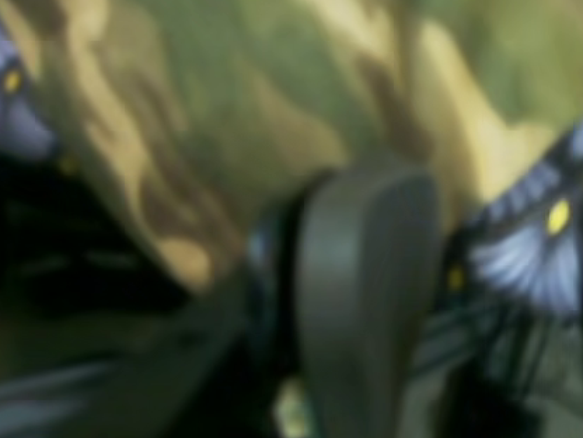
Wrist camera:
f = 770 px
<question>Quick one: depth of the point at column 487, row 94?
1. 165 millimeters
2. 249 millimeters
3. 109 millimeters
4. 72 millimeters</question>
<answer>1.</answer>
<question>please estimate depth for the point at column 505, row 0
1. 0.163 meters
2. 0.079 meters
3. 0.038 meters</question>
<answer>1.</answer>
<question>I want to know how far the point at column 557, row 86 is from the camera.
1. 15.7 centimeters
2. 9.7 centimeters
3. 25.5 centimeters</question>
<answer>1.</answer>
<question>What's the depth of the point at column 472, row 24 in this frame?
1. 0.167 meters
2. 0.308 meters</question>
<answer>1.</answer>
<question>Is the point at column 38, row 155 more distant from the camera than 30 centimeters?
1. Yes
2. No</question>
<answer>2.</answer>
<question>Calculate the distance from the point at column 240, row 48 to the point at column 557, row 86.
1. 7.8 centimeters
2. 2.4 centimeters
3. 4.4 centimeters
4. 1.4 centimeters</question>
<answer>1.</answer>
